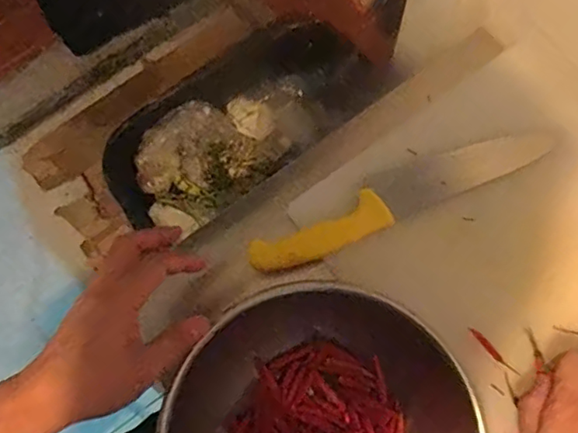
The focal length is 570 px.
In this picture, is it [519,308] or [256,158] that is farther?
[256,158]

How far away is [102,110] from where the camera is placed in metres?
1.417

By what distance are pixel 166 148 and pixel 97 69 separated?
0.617m

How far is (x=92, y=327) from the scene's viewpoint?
397 millimetres

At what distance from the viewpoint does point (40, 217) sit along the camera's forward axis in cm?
139.4

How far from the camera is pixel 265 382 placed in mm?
535

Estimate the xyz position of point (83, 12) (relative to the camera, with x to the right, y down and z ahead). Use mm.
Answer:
(-467, -464, 1288)

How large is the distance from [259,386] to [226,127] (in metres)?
0.488

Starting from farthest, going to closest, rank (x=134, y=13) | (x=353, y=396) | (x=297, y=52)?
(x=134, y=13)
(x=297, y=52)
(x=353, y=396)

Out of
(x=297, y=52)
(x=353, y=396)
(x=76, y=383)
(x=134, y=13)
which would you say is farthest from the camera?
(x=134, y=13)

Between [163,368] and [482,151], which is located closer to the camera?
[163,368]

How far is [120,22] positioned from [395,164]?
0.996 meters

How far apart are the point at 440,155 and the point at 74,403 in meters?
0.392

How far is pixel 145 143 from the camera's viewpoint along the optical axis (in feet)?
2.924

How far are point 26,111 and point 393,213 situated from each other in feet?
3.605

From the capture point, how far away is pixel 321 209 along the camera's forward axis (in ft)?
1.851

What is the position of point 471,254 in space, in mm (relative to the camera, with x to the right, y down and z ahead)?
(179, 37, 555)

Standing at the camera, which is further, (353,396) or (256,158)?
(256,158)

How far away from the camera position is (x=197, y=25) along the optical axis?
142.9 cm

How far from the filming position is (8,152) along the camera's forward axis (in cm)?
139.5

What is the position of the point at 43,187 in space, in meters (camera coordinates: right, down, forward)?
(-0.599, -0.071, 1.395)

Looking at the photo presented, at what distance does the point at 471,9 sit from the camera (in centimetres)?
62.3

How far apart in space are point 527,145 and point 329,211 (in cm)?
21.0
